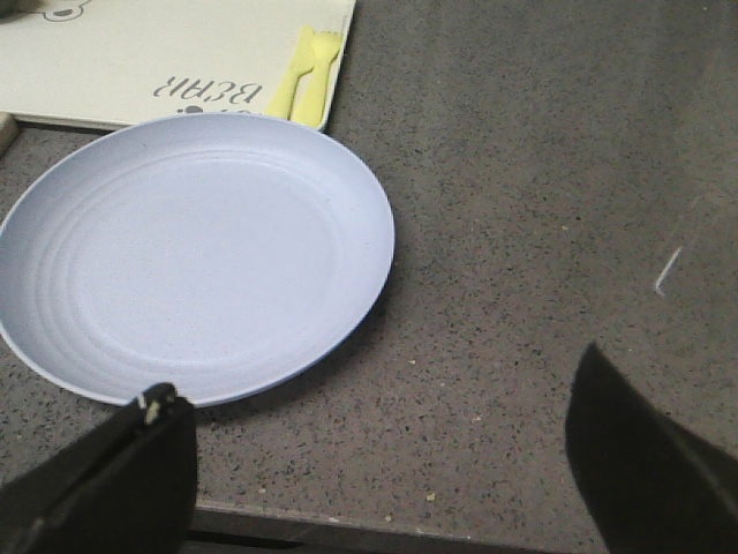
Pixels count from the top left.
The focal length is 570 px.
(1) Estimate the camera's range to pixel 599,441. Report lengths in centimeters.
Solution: approximately 10.0 cm
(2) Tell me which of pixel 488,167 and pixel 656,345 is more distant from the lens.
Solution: pixel 488,167
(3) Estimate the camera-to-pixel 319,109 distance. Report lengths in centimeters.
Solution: approximately 45.0 cm
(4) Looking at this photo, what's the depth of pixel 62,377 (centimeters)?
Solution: approximately 27.3 cm
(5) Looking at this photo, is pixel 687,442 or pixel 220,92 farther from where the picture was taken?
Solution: pixel 220,92
